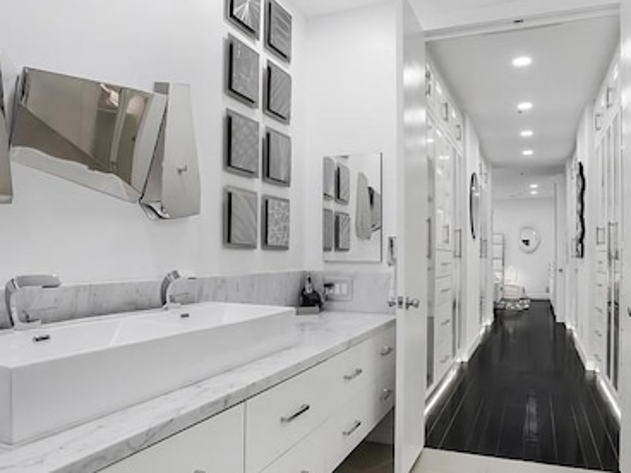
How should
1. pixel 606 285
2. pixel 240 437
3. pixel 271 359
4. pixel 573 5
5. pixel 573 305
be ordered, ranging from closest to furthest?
pixel 240 437, pixel 271 359, pixel 573 5, pixel 606 285, pixel 573 305

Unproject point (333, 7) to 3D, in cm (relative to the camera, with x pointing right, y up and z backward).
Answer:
(11, 140, -326)

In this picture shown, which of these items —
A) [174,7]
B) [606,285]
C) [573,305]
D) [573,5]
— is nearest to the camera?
[174,7]

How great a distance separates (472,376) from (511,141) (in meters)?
3.66

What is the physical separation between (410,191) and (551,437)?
189cm

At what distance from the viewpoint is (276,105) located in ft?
9.74

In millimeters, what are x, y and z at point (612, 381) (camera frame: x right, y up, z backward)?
(2235, -1090, -3897)

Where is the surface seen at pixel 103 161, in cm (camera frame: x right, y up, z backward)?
(-73, 26, -184)

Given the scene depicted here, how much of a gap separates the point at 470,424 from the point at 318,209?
1.75m

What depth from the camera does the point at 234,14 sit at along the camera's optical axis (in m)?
2.63

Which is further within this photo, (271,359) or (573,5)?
(573,5)

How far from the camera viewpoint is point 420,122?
9.12 ft

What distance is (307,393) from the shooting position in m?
1.78

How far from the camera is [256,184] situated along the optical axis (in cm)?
284

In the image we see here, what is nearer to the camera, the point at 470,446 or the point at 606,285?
the point at 470,446

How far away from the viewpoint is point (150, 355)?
123 centimetres

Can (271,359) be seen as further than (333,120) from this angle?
No

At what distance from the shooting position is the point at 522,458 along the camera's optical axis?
9.46 ft

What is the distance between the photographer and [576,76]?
4.48 m

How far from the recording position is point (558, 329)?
24.9 feet

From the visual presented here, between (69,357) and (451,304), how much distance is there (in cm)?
418

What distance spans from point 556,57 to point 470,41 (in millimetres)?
761

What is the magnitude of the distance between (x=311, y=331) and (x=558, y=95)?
3.96m
